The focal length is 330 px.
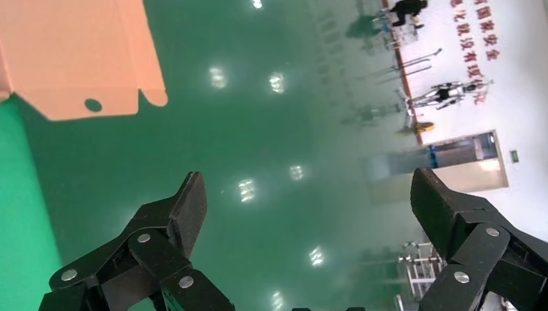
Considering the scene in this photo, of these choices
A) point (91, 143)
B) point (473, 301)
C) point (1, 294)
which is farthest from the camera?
point (91, 143)

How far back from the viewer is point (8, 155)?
0.448 meters

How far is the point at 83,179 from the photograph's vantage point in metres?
0.525

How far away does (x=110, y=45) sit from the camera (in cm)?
54.2

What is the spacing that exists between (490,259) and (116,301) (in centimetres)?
10.4

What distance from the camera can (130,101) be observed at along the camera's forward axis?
1.814 ft

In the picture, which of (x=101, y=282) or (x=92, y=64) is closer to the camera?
(x=101, y=282)

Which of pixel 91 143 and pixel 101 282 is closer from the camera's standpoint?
pixel 101 282

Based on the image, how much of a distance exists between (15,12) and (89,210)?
288 mm

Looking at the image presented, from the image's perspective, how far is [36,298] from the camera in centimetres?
43.0

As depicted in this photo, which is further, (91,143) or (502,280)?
(91,143)

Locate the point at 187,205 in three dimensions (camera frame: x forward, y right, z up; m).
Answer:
(0.125, -0.033, -0.019)

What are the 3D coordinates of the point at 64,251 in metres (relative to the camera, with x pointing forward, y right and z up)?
(0.474, -0.300, -0.137)

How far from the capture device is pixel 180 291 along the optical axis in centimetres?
8.0

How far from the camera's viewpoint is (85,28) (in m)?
0.511

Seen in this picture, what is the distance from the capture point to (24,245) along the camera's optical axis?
0.435 m

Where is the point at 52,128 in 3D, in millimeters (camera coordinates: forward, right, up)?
(503, -333, 41)

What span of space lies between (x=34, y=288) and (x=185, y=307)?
1.576 ft

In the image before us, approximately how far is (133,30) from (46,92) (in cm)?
19.3

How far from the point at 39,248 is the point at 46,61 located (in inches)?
10.02

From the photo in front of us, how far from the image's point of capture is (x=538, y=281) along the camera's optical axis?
0.086 m

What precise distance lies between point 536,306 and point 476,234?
0.025 meters

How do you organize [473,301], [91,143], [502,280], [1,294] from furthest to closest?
1. [91,143]
2. [1,294]
3. [502,280]
4. [473,301]
